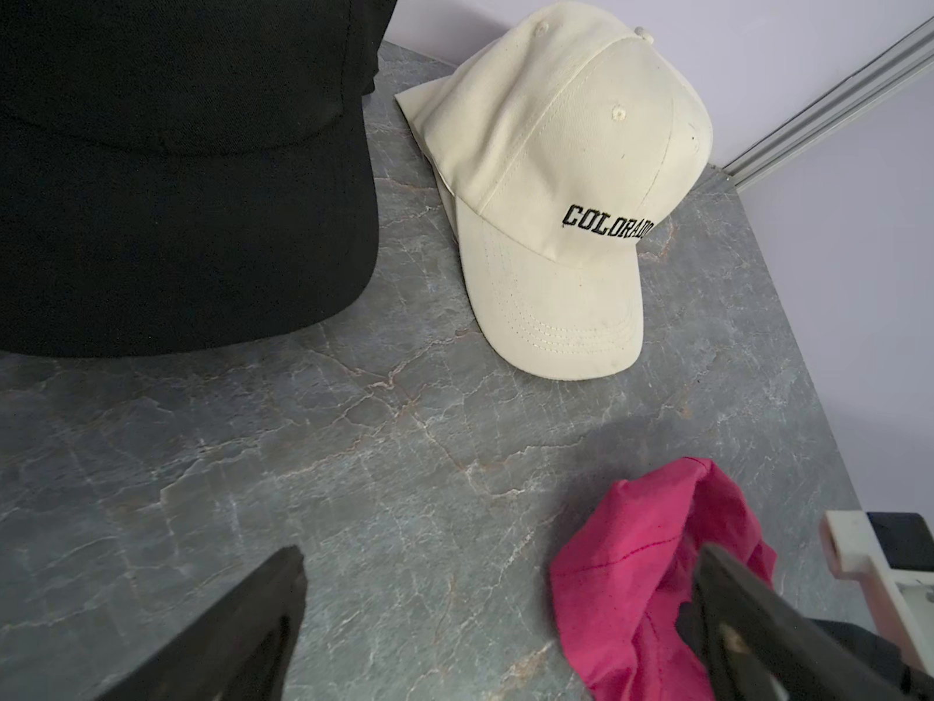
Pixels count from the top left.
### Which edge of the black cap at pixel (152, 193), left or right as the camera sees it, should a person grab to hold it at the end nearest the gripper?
right

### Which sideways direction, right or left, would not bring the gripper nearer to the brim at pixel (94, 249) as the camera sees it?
right

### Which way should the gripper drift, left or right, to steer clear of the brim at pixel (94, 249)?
right

